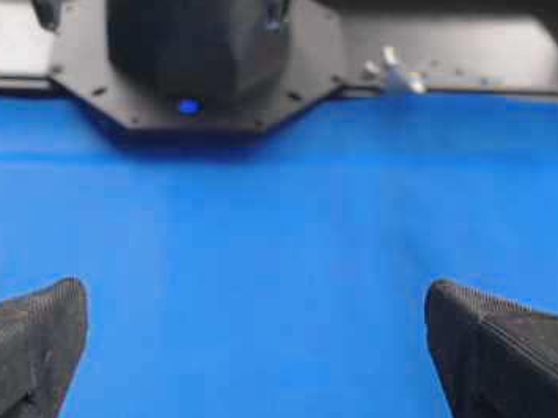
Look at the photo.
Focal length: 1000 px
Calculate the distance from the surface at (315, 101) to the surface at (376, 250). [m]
Looks like 0.119m.
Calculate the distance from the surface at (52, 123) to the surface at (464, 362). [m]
Looks like 0.527m.
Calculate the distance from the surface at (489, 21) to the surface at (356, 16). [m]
Looks like 0.104m.
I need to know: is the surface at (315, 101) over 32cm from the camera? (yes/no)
Yes.
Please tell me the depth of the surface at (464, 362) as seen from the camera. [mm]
It's roughly 143mm from the lens.
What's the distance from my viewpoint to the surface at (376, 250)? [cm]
58.1cm.
